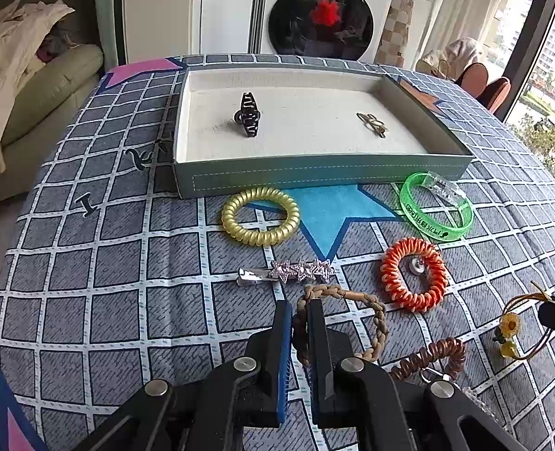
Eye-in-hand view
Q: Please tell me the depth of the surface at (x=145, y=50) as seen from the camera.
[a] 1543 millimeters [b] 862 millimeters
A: b
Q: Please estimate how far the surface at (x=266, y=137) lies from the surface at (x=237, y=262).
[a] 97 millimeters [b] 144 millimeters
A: b
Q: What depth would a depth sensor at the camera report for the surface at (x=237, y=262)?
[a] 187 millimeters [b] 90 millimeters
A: a
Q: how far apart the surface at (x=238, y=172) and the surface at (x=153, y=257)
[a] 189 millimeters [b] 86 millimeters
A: b
